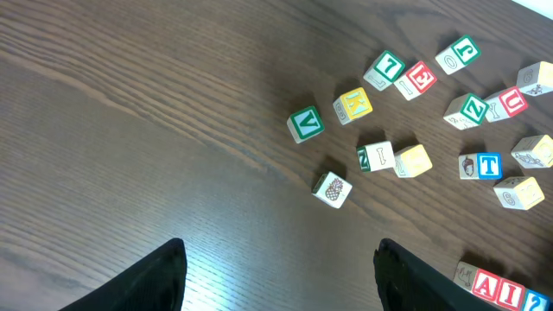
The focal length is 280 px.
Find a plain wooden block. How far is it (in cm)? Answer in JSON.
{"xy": [532, 150], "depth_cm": 33.2}
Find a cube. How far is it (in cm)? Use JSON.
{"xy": [333, 188], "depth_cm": 30.4}
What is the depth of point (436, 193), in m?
0.35
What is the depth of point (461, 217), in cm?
34.7
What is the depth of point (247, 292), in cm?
31.5
